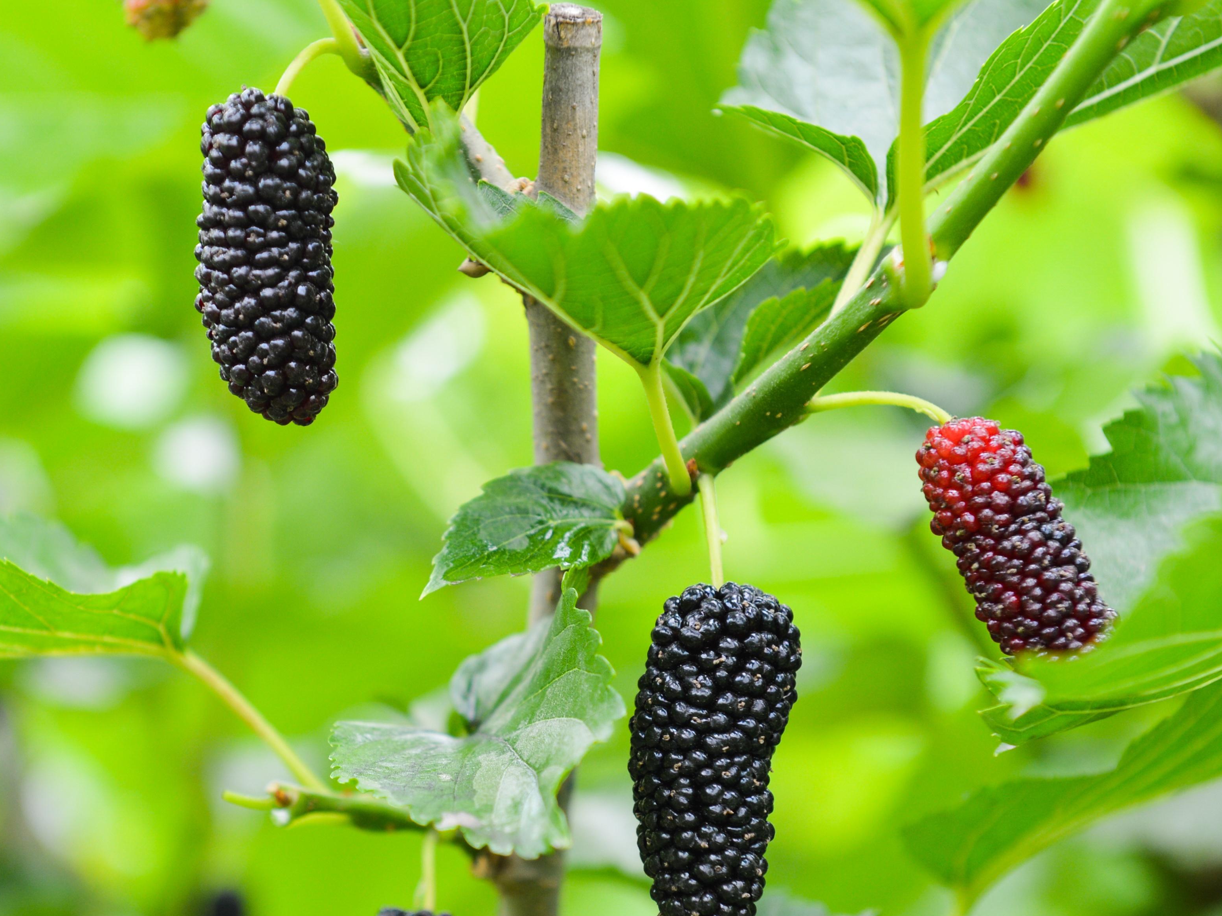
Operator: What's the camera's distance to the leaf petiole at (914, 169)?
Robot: 17.5 cm
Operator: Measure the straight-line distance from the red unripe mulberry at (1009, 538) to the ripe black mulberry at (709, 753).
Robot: 3.4 cm
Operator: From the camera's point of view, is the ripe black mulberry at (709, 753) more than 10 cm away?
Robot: yep
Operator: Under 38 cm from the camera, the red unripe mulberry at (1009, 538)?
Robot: yep
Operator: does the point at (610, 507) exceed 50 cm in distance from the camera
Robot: nope
